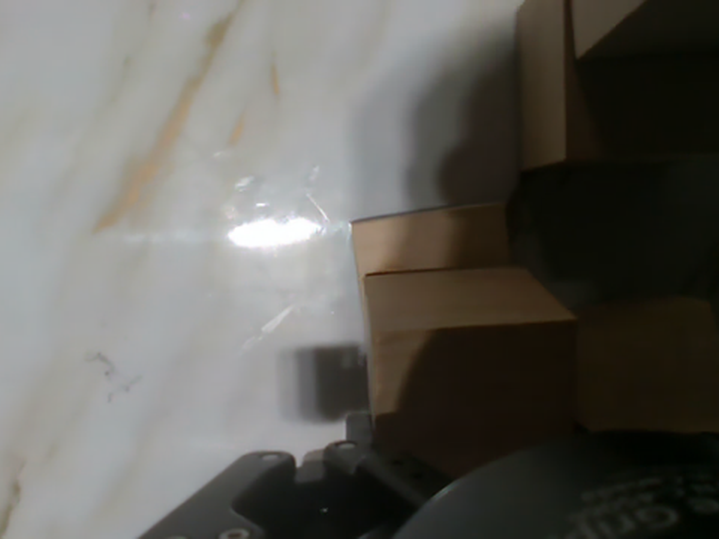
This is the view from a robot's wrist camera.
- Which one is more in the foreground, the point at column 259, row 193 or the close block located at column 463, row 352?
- the close block located at column 463, row 352
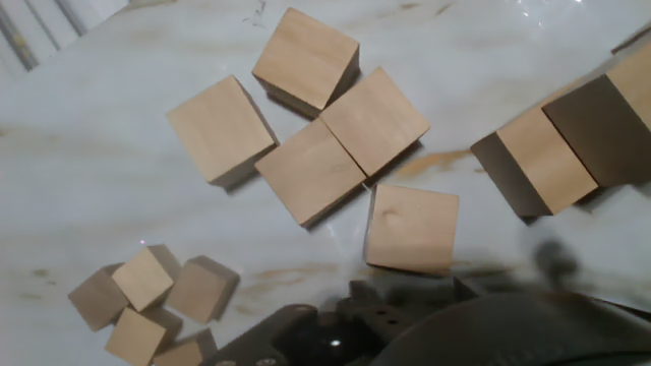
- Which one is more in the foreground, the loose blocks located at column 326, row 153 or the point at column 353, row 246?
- the loose blocks located at column 326, row 153
